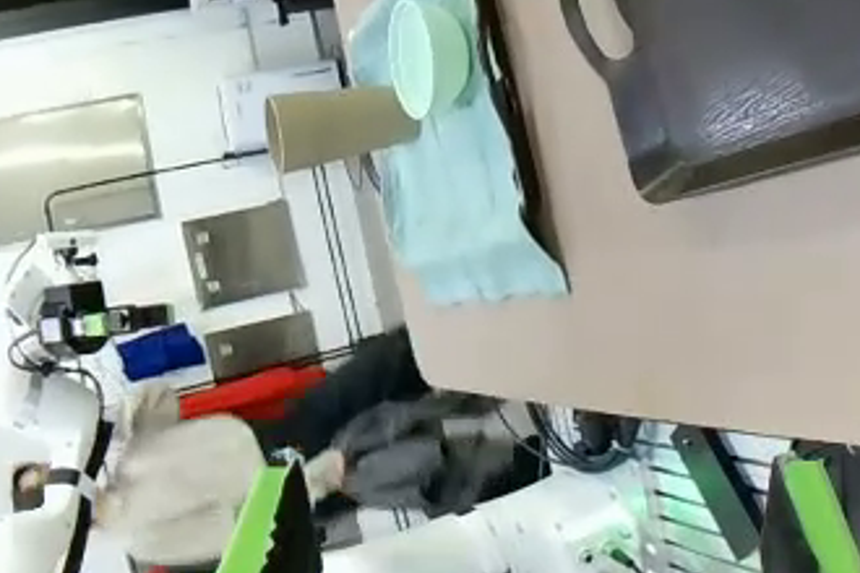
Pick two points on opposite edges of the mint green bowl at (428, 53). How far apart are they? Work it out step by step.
Real span ≈ 9.8 cm
Opposite edges: (430, 3), (430, 113)
Apparent span = 113 - 3 = 110 px
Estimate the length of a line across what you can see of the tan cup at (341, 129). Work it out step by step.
Real span ≈ 7.2 cm
Opposite edges: (332, 91), (349, 157)
Apparent span = √((349 - 332)² + (157 - 91)²) = 68 px
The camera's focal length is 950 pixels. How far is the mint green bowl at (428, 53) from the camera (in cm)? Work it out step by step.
Distance from the camera = focal length · real span / apparent span = 950 · 9.8 / 110 = 84.6 cm
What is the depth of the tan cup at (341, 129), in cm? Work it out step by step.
Distance from the camera = focal length · real span / apparent span = 950 · 7.2 / 68 = 100.6 cm
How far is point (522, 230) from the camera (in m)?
0.794
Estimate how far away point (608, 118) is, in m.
0.682
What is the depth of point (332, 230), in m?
4.666
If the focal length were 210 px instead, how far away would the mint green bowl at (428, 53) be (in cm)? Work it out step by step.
Distance from the camera = focal length · real span / apparent span = 210 · 9.8 / 110 = 18.7 cm
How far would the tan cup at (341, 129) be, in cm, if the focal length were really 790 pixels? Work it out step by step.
Distance from the camera = focal length · real span / apparent span = 790 · 7.2 / 68 = 83.6 cm
